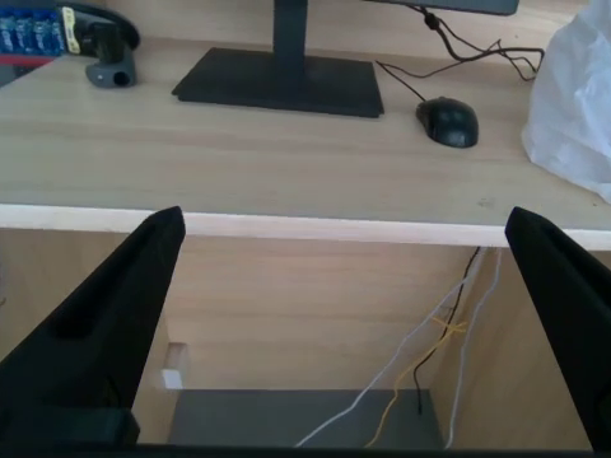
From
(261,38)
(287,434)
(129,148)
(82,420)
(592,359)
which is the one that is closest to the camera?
(82,420)

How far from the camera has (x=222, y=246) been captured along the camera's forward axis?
88.8 centimetres

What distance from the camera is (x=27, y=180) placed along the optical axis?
0.297 m

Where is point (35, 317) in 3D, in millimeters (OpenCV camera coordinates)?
(-324, 106, 501)

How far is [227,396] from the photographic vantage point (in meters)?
1.179

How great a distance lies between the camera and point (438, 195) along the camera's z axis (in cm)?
32.4

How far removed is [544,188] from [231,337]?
89.0 cm

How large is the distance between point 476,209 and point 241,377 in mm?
1029

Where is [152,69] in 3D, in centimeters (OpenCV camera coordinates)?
(-18.9, -19.8, 52.0)

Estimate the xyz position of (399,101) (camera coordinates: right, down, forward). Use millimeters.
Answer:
(114, -155, 502)

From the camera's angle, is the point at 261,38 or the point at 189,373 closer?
the point at 261,38

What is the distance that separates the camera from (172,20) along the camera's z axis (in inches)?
24.78

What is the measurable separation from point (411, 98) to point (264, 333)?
742mm

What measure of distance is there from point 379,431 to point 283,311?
445mm

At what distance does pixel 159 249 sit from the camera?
0.365 feet

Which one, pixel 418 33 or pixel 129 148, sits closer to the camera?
pixel 129 148

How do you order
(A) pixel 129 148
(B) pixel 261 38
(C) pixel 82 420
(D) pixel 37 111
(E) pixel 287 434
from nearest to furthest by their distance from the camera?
(C) pixel 82 420, (A) pixel 129 148, (D) pixel 37 111, (B) pixel 261 38, (E) pixel 287 434

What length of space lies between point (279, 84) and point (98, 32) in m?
0.229

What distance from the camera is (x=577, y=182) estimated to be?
352mm

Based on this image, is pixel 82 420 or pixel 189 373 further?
pixel 189 373

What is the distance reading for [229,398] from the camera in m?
1.173

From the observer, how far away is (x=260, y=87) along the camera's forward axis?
1.556 feet

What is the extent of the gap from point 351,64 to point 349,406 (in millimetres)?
931
